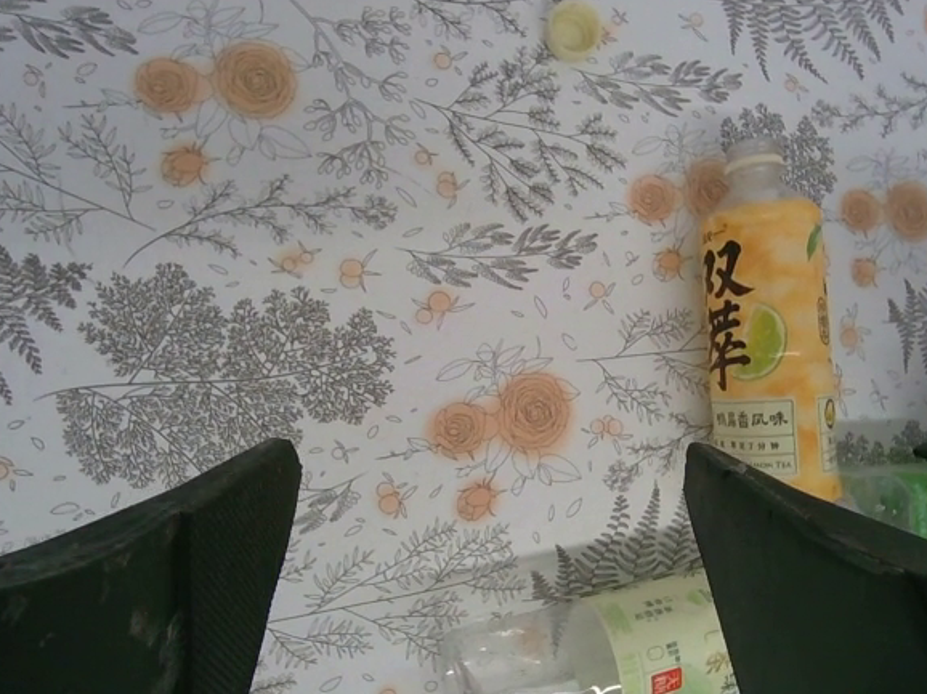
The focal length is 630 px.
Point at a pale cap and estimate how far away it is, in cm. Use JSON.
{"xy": [574, 23], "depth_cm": 35.2}
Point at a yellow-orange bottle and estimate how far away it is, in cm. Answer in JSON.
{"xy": [762, 332], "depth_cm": 31.5}
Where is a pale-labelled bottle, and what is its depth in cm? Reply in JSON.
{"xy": [602, 670], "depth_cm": 29.0}
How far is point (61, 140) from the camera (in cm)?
28.9
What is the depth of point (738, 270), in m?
0.32
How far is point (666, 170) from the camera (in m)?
0.37
